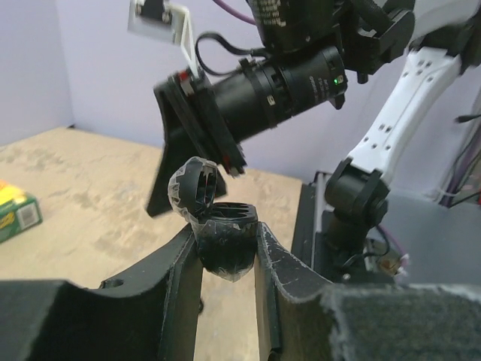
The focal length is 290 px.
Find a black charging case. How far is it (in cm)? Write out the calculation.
Location: (226, 244)
Edges: (188, 160), (247, 271)
Apparent span = √((247 − 188)² + (271 − 160)²) = 126 px
True span ≈ 5.0 cm
Distance from the camera = focal length × true span ÷ apparent span = 290 × 5.0 ÷ 126 = 11.5 cm
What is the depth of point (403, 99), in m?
0.41
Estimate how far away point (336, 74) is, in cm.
23.3
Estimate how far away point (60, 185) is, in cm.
57.2
